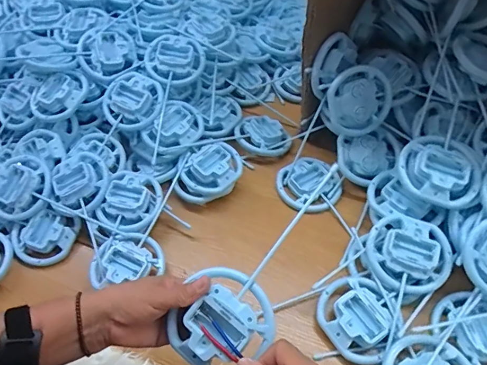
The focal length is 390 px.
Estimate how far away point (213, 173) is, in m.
0.62
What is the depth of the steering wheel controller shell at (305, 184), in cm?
63.8
